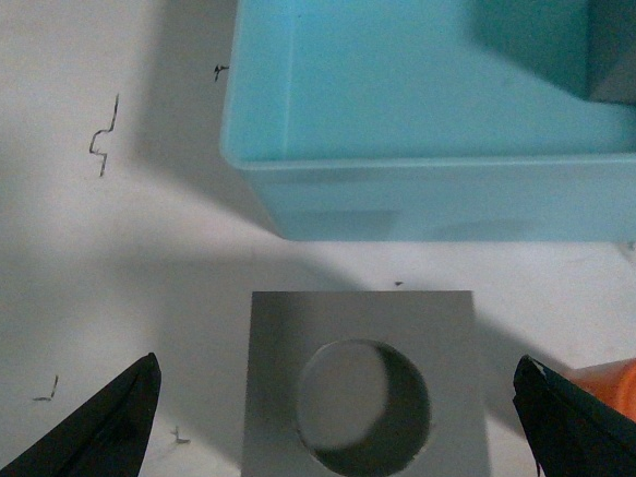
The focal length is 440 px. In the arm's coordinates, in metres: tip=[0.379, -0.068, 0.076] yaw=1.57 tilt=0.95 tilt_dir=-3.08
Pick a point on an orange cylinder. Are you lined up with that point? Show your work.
Orange cylinder: at (611, 382)
Going straight down, the gripper lands at: (323, 403)
Gap right in the picture ≈ 0.107 m
Gap up in the picture ≈ 0.007 m
Picture right, in the arm's axes = (cos(yaw), sin(yaw)) = (cos(1.57), sin(1.57)) = (0.001, 1.000)
Picture up, in the arm's axes = (-sin(yaw), cos(yaw)) = (-1.000, 0.001)
Move = gap right · picture right + gap up · picture up = 0.107 · (0.001, 1.000) + 0.007 · (-1.000, 0.001) = (-0.007, 0.107) m
Goal = tip + move = (0.379, -0.068) + (-0.007, 0.107) = (0.372, 0.039) m
Distance to move = √((-0.007)² + 0.107²) = 0.107 m
Lined up (within 0.02 m)? 0.107 ≥ 0.02, so no
